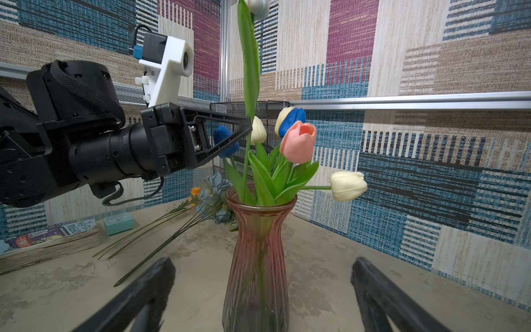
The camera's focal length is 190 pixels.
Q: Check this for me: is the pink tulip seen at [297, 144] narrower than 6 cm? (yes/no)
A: yes
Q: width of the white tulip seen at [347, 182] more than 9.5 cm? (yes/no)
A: no
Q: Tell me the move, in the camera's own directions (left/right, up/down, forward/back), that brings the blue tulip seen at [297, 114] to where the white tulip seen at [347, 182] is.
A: 6 cm right, 8 cm down, 1 cm back
